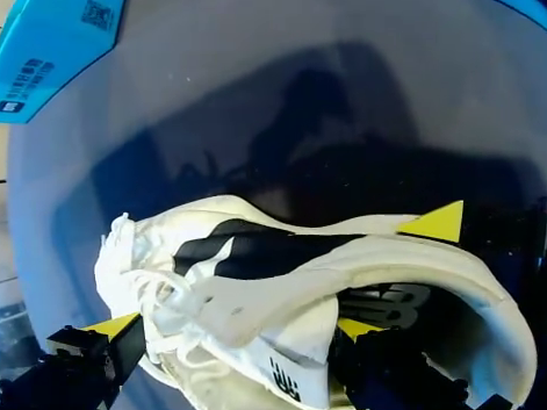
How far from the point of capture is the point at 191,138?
0.618ft

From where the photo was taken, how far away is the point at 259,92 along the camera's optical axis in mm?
170

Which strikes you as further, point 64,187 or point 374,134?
point 64,187

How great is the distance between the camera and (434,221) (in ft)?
0.34

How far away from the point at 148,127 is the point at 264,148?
4.62 inches

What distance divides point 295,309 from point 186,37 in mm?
238

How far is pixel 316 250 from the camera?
0.320ft

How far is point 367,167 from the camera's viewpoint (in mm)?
154

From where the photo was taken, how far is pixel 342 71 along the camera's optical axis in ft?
0.50

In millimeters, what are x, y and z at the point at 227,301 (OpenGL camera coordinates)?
(-15, -32, -77)

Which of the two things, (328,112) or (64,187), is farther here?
(64,187)

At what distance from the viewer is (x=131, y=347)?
0.240 feet

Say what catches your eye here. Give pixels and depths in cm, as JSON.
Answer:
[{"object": "tongue", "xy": [289, 362], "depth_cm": 7.2}]

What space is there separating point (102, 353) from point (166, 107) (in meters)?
0.20

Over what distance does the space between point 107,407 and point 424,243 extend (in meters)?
0.14

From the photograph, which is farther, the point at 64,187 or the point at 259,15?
the point at 64,187

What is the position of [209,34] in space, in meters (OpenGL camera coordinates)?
(-0.049, 0.155, -0.177)

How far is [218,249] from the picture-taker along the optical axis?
11.8 centimetres
